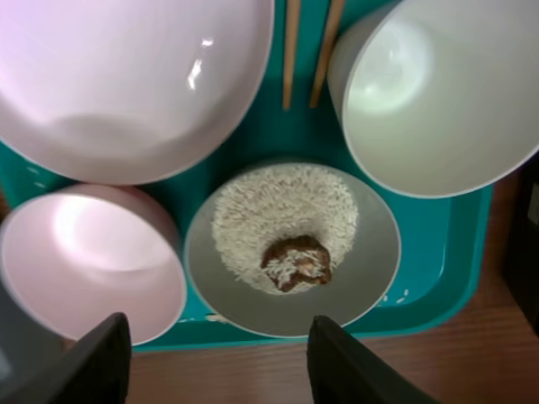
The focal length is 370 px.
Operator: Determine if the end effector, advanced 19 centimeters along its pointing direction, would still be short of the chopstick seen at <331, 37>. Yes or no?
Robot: no
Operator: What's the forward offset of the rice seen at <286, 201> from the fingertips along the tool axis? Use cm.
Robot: Roughly 13.8 centimeters ahead of the tips.
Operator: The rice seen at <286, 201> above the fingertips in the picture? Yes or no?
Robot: Yes.
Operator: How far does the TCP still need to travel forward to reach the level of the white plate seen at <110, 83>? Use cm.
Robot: Something like 15.4 centimeters.
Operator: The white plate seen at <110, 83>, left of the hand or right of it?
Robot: Hmm, left.
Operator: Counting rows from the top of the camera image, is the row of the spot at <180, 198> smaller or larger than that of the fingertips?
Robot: The row number is smaller for the spot at <180, 198>.
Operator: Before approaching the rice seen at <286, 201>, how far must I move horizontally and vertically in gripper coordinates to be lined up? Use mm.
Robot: Move 43 millimeters right and 25 millimeters down.
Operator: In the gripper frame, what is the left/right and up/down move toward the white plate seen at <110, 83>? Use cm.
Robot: It's 6.5 centimeters left and 4.4 centimeters up.
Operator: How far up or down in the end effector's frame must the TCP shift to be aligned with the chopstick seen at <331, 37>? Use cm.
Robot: Shift 7.0 centimeters up.
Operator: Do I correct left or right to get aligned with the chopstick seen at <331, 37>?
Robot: Hmm, right.
